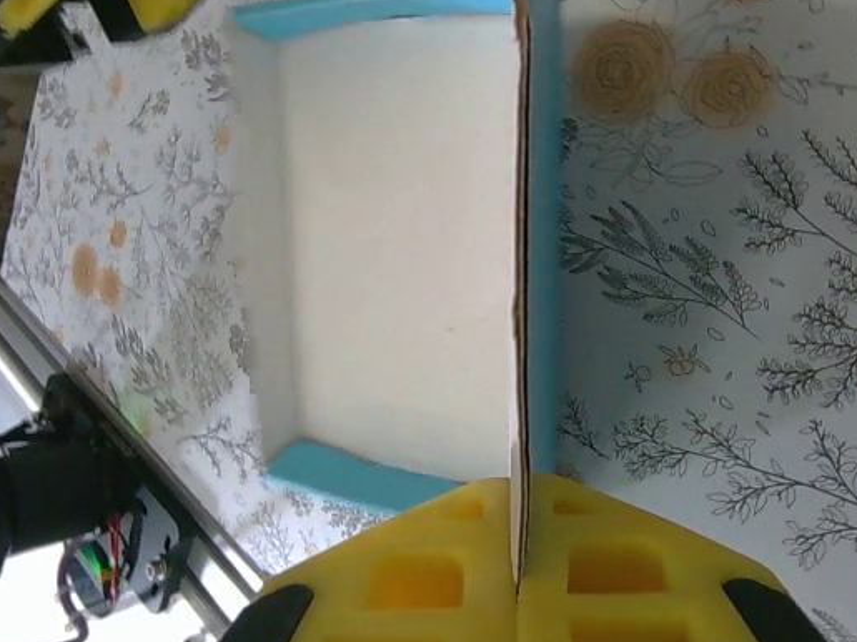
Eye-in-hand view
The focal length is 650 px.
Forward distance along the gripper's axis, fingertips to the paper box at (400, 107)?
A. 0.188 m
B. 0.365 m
A
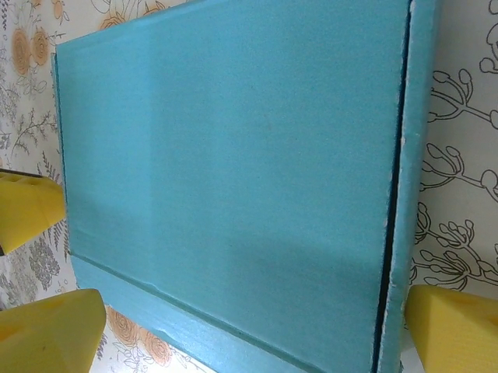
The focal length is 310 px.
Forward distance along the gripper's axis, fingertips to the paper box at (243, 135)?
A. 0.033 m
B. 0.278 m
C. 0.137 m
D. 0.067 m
A
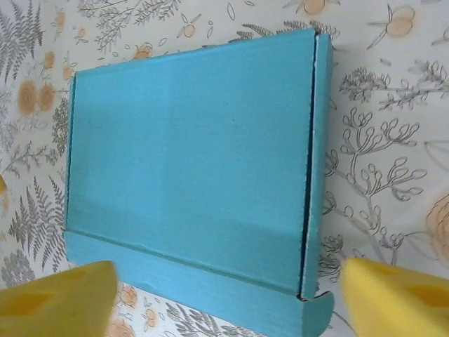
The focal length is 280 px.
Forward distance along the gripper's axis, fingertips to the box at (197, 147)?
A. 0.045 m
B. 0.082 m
B
